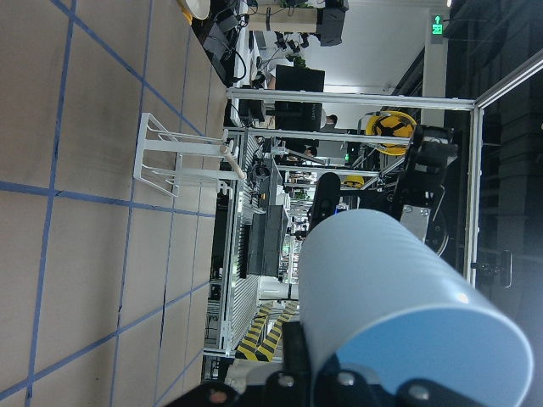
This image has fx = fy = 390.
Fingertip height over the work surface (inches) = 13
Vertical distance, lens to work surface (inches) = 13
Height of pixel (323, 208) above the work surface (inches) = 14
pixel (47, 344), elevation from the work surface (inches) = 0
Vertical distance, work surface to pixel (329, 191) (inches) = 14
